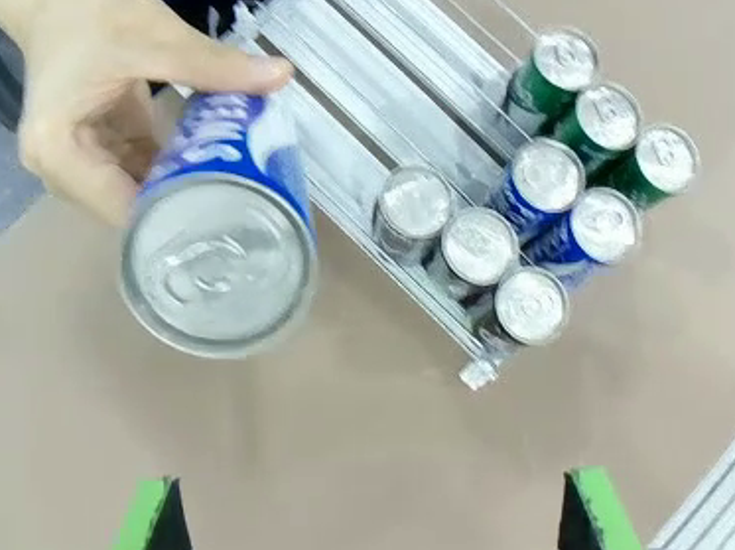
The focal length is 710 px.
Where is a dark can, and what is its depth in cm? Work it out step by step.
Position in the image: (562, 64)
Opposite edges: (528, 59), (572, 99)
Size in pixels = sqrt((572 - 528)^2 + (99 - 59)^2) = 59 px
True size ≈ 4.3 cm
Depth = focal length * true size / size in pixels = 710 * 4.3 / 59 = 51.7 cm
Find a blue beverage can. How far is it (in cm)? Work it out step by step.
Position in the image: (601, 229)
Opposite edges: (566, 217), (611, 264)
Size in pixels = sqrt((611 - 566)^2 + (264 - 217)^2) = 65 px
True size ≈ 4.5 cm
Depth = focal length * true size / size in pixels = 710 * 4.5 / 65 = 49.2 cm
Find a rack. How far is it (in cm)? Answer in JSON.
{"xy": [404, 62], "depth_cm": 62.9}
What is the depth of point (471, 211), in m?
0.482
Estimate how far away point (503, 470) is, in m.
0.579
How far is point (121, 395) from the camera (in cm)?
56.8
